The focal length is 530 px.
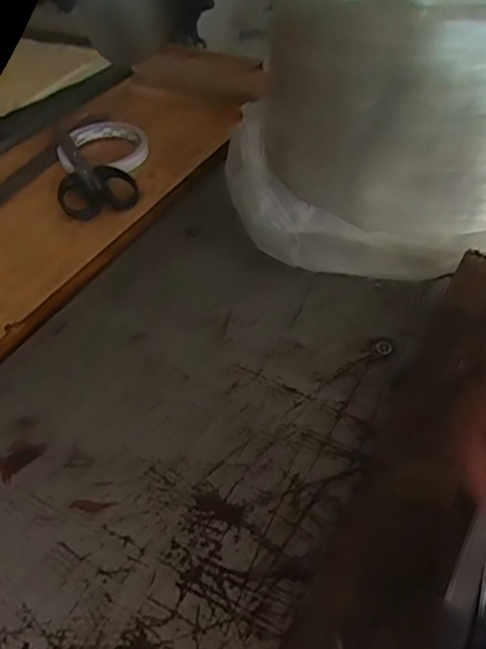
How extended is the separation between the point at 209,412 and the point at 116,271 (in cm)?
15.9

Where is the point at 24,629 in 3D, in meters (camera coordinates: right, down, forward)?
(-0.112, 0.157, 0.273)

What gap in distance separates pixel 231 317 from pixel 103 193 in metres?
0.19

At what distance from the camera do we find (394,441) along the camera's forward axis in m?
0.33

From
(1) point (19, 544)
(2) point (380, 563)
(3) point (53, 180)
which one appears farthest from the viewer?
(3) point (53, 180)

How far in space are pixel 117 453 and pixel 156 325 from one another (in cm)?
11.1

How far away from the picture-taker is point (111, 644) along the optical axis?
0.27 metres

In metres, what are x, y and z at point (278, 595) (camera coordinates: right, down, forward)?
(0.019, 0.144, 0.282)

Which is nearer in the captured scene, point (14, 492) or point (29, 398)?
point (14, 492)

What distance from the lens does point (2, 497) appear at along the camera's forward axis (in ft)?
1.07

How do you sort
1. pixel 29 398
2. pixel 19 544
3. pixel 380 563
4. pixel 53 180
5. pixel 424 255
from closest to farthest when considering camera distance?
1. pixel 380 563
2. pixel 19 544
3. pixel 29 398
4. pixel 424 255
5. pixel 53 180

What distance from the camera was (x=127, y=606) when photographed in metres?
0.28

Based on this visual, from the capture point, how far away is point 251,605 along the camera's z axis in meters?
0.28

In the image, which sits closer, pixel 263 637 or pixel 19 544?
pixel 263 637

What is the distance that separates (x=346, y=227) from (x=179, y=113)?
15.81 inches

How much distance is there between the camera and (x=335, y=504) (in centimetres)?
31.6

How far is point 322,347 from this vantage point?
404 millimetres

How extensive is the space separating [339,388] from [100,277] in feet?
0.70

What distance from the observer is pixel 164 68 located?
72.0 centimetres

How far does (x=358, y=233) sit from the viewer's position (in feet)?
1.41

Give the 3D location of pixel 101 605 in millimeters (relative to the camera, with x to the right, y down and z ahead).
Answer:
(-75, 148, 280)

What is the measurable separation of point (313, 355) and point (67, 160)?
0.34m

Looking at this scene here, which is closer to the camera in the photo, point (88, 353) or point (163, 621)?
point (163, 621)
